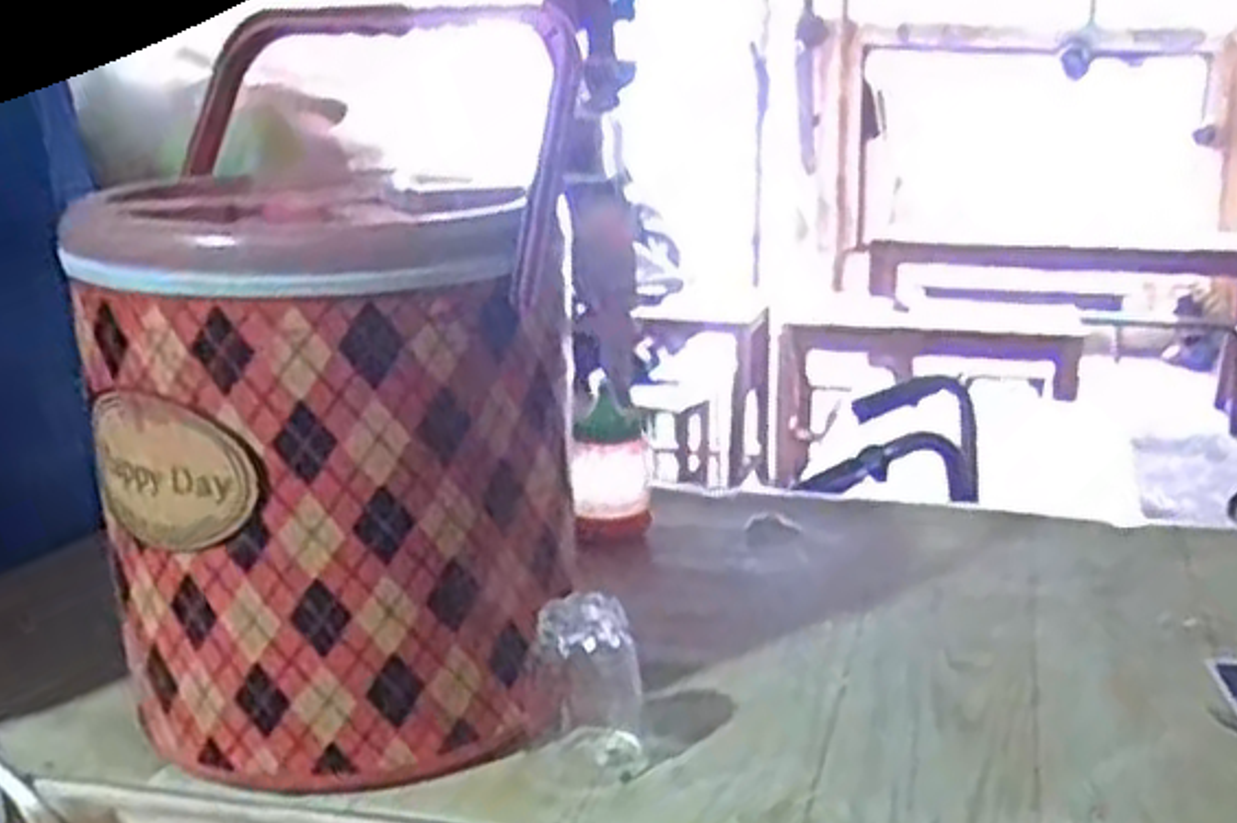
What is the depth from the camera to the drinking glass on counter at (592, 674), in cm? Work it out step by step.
Opposite edges: (575, 591), (621, 781)
Actual size parallel to the image plane ≈ 11.4 cm
Size in the image = √((621 - 575)² + (781 - 591)²) = 195 px
Focal length ≈ 1340 px
Depth = focal length × actual size / size in the image = 1340 × 11.4 / 195 = 78.3 cm
